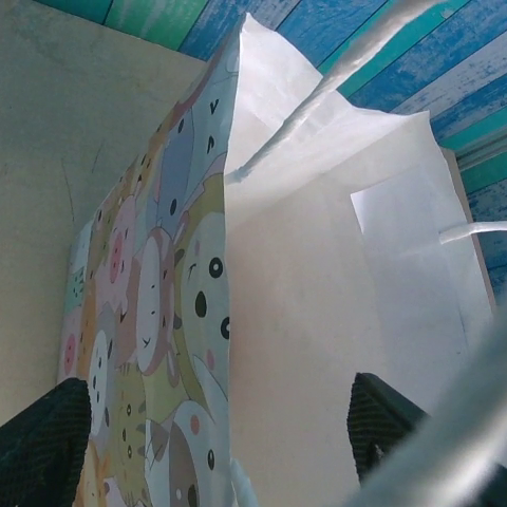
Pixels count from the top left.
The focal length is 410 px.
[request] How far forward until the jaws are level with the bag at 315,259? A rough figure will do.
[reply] Approximately 16 centimetres
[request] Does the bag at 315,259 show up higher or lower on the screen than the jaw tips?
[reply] Higher
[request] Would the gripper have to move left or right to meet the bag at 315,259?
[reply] Right
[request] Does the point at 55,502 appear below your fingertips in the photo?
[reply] Yes
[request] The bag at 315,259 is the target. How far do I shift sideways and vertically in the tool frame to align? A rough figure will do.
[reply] Right 6 centimetres, down 5 centimetres
